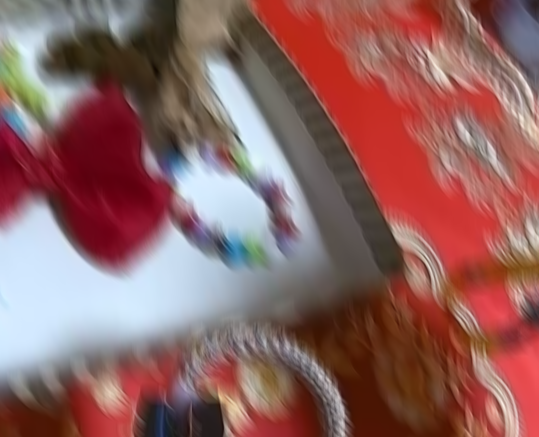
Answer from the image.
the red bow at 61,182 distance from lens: 19.6 centimeters.
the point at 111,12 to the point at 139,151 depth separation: 6.4 centimeters.
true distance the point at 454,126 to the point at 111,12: 27.8 centimeters.
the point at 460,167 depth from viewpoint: 34.2 centimeters.
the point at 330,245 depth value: 24.8 centimeters.
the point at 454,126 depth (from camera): 37.1 centimeters.
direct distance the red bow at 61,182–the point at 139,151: 3.9 centimeters.
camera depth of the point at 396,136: 32.9 centimeters.
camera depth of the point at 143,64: 24.9 centimeters.
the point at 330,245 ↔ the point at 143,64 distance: 14.4 centimeters.
